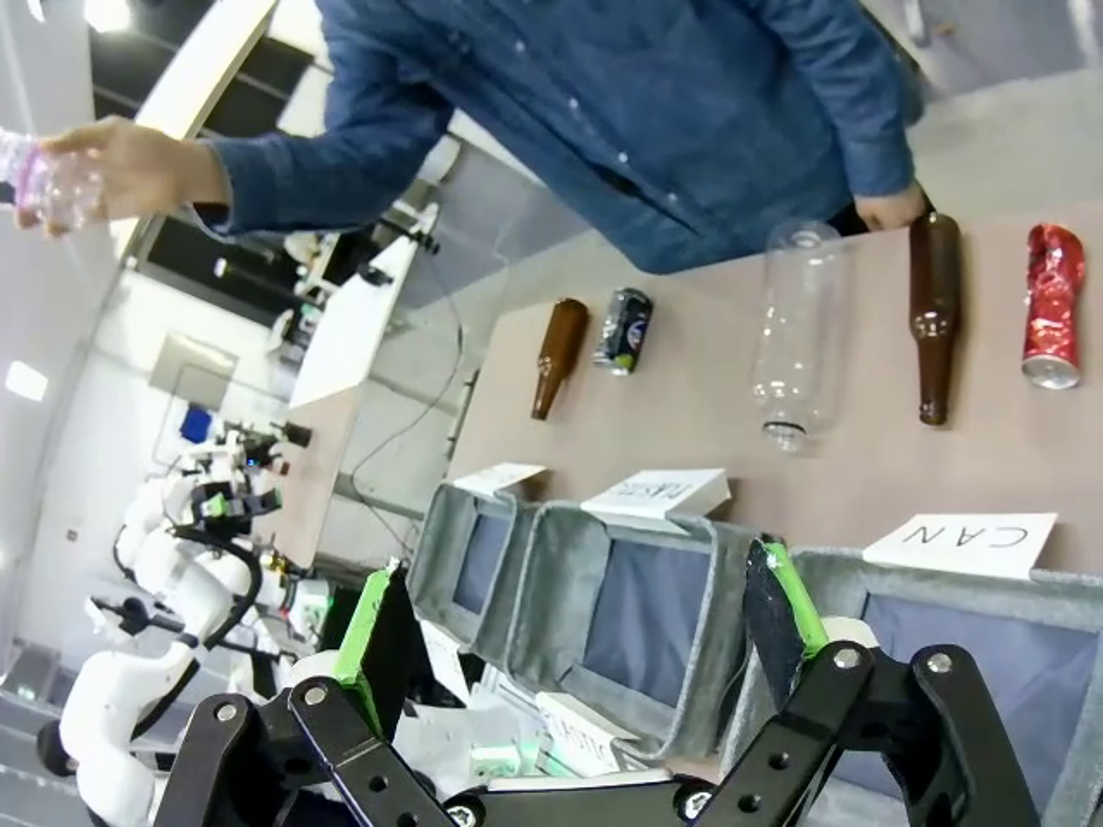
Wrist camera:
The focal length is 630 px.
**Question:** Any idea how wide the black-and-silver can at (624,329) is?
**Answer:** roughly 2.2 in

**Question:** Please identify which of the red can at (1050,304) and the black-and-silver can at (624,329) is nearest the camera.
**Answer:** the red can

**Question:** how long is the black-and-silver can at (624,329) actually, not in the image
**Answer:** roughly 4.5 in

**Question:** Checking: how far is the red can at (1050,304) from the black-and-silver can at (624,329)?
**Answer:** roughly 21.4 in

